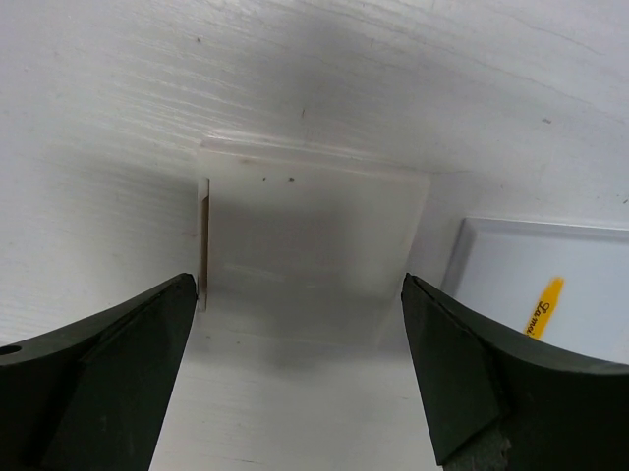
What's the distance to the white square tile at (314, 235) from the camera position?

13.7 cm or so.

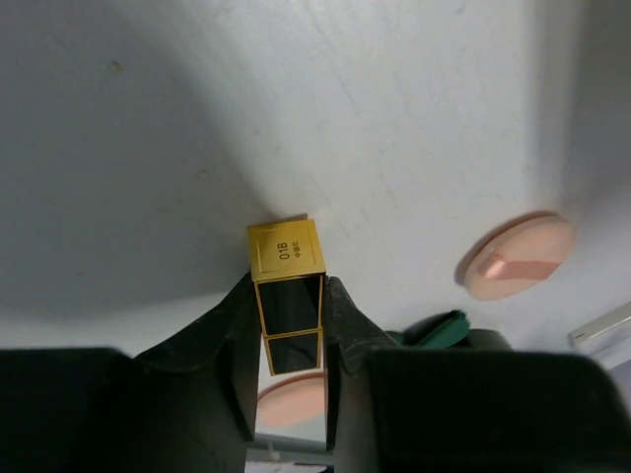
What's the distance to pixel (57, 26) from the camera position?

7.3 cm or so.

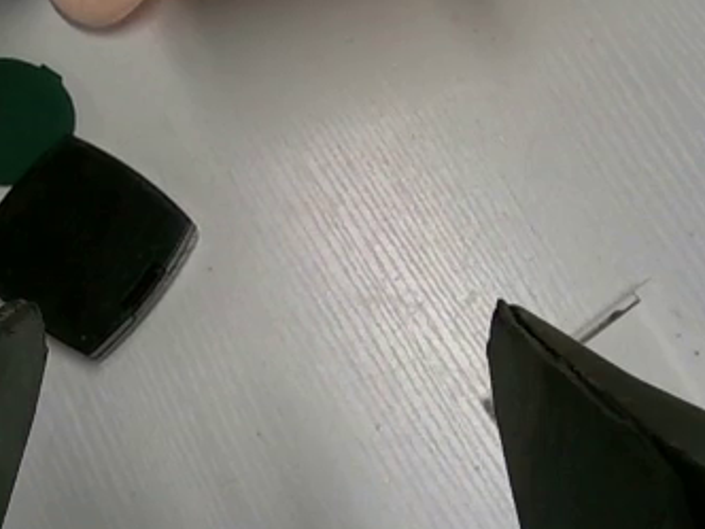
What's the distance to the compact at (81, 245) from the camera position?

29.9 cm or so.

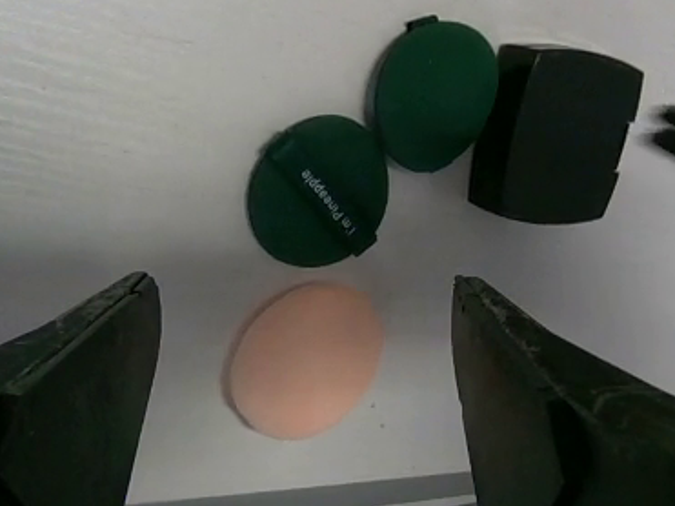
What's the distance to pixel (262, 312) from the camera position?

24.7 cm or so.

